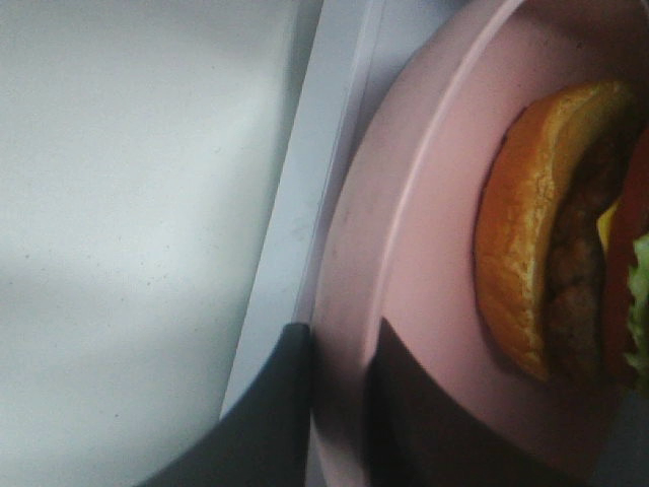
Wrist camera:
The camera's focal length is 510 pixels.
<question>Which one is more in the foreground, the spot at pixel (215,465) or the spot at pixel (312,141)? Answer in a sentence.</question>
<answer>The spot at pixel (215,465) is closest.</answer>
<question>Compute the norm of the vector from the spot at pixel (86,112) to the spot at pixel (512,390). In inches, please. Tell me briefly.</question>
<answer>Roughly 6.3 inches.</answer>
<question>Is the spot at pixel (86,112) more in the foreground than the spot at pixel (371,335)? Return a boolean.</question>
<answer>false</answer>
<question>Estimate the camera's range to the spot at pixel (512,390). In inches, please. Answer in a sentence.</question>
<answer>It's roughly 6.6 inches from the lens.</answer>
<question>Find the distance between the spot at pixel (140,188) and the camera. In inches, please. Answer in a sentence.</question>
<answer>That's 6.7 inches.</answer>
